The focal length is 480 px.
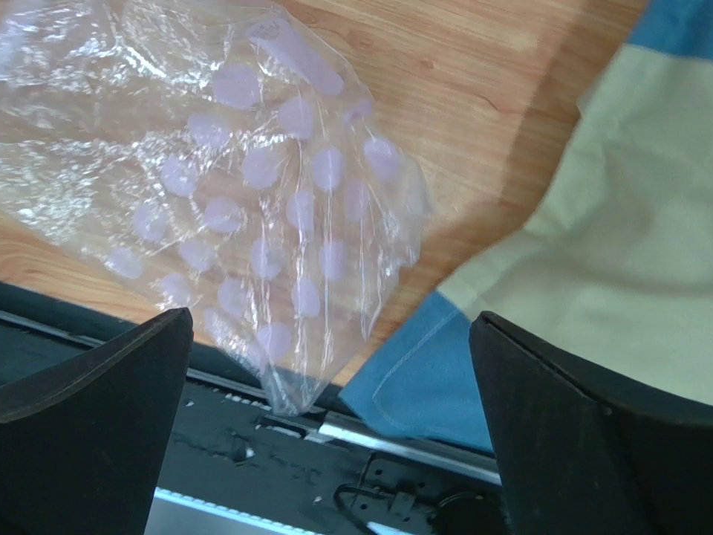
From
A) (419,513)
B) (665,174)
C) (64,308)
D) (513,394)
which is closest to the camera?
(513,394)

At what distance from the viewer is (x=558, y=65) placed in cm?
33.8

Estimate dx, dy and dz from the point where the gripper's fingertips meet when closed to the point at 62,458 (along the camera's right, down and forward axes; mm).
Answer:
(-41, 16, -71)

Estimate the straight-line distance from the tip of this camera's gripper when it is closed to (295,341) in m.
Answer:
0.228

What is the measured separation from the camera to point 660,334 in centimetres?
25.0

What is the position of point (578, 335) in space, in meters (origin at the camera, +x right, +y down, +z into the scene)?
(0.120, 0.037, 0.266)

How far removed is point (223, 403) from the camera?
1.357 feet

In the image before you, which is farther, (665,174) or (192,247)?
(192,247)

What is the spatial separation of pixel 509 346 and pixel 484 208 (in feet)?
0.866

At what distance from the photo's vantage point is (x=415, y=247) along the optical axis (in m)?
0.369

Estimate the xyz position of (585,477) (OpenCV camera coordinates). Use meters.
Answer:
(0.039, 0.036, 0.084)

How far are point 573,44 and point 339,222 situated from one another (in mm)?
202

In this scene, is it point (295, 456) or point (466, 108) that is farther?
point (295, 456)

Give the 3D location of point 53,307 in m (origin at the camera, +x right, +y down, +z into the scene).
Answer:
(-0.258, 0.034, 0.391)

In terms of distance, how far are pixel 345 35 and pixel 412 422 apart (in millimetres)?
269

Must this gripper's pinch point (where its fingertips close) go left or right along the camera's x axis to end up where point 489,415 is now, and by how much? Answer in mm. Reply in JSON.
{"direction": "right", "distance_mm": 46}

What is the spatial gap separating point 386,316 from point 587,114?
201 mm

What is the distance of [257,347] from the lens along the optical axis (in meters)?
0.371

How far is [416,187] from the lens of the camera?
1.166 feet

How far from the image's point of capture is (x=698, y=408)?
79 mm

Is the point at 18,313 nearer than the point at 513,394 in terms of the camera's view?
No

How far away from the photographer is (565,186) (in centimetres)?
29.4

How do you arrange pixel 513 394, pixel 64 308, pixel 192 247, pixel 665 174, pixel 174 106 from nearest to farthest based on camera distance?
pixel 513 394 → pixel 665 174 → pixel 174 106 → pixel 192 247 → pixel 64 308

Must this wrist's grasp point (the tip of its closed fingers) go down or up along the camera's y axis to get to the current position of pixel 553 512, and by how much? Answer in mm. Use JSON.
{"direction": "down", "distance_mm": 32}

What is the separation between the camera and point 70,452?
80 mm

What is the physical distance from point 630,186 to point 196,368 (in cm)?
34.6

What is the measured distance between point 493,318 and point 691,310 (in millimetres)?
166
